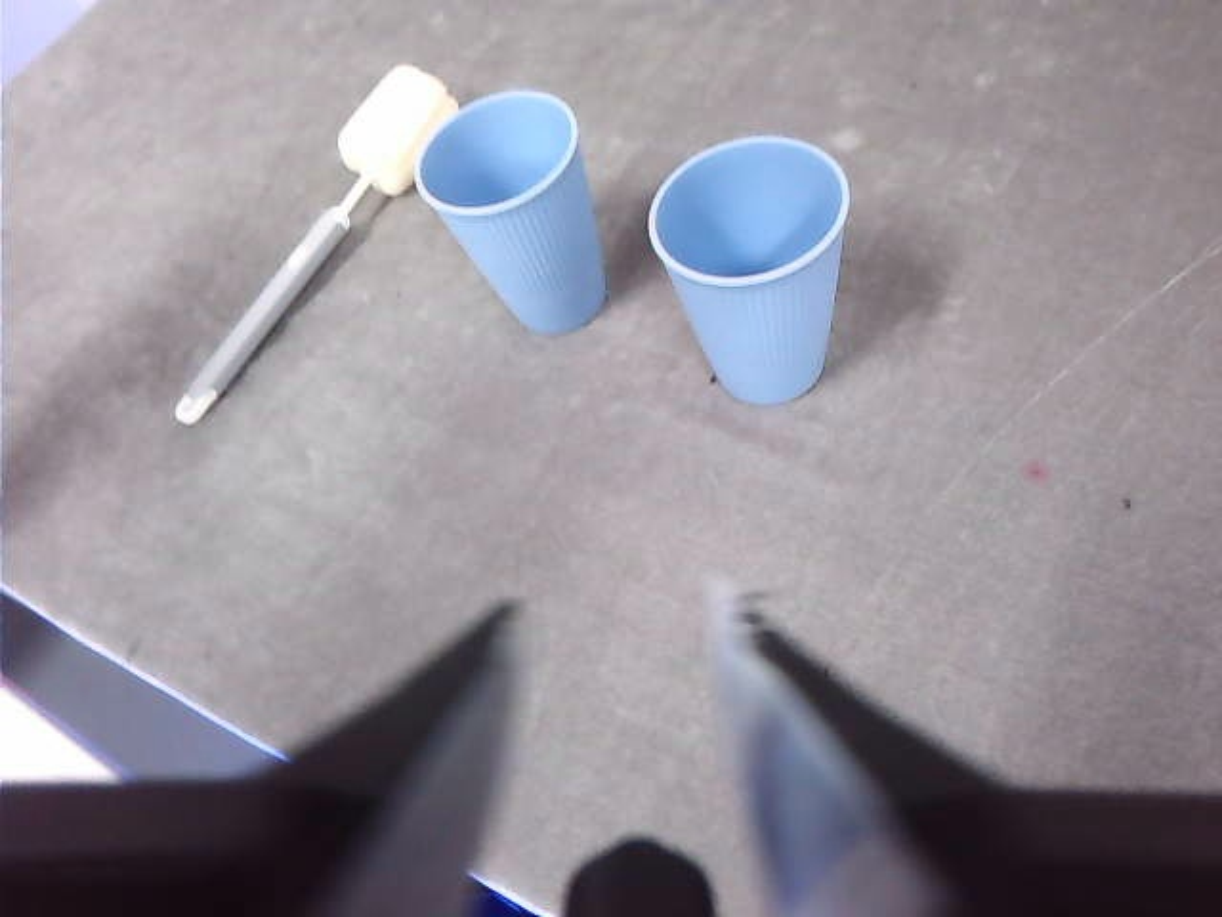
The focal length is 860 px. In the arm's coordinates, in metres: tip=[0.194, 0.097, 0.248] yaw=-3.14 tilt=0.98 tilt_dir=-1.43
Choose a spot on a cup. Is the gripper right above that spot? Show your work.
Cup: at (749, 218)
Where the gripper would land: (742, 876)
Offset right in the picture ≈ 0.028 m
Offset up in the picture ≈ 0.266 m
Picture right, in the arm's axes = (cos(yaw), sin(yaw)) = (cos(-3.14), sin(-3.14)) = (-1.000, -0.002)
Picture up, in the arm's axes = (-sin(yaw), cos(yaw)) = (0.002, -1.000)
Move = offset right × picture right + offset up × picture up = 0.028 × (-1.000, -0.002) + 0.266 × (0.002, -1.000) = (-0.027, -0.266) m
New position = tip + move = (0.194, 0.097) + (-0.027, -0.266) = (0.167, -0.169) m
Distance to move = √((-0.027)² + (-0.266)²) = 0.267 m
Lined up (within 0.02 m)? 0.267 ≥ 0.02, so no
